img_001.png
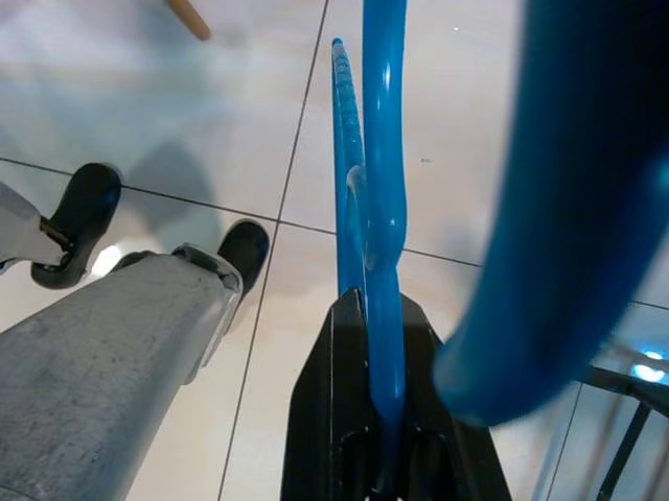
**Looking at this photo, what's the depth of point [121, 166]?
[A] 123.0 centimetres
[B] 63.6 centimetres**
B

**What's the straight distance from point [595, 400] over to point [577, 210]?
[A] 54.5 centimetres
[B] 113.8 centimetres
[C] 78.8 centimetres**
C

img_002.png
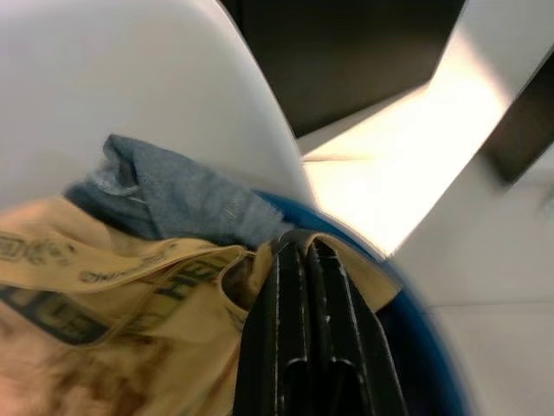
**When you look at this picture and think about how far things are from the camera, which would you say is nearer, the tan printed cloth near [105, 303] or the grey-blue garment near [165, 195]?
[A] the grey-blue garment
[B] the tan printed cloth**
B

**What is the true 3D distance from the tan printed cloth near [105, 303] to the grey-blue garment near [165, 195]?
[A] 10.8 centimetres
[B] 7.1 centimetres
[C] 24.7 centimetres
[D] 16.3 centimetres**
B

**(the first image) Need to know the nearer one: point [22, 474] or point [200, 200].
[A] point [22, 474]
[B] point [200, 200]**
A

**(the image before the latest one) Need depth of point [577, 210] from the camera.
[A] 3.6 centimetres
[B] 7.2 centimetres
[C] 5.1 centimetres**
C

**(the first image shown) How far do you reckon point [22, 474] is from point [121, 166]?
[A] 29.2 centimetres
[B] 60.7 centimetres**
B

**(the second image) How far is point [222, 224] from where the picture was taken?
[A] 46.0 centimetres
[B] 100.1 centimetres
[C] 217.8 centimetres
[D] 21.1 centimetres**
D

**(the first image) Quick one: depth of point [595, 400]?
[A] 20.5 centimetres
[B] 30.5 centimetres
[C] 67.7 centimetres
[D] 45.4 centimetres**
C

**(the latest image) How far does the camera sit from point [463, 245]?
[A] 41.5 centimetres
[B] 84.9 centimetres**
B

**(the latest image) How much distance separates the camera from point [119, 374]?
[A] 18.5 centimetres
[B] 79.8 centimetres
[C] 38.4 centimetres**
A

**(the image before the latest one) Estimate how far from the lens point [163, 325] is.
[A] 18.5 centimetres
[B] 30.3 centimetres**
A

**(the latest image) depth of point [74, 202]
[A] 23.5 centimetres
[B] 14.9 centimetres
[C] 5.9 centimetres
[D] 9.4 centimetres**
A

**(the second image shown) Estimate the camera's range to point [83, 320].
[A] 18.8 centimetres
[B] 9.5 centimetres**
A

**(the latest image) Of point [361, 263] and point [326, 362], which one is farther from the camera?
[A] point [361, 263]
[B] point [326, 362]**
A

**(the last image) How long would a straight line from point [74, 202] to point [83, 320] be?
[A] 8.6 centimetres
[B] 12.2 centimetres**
A

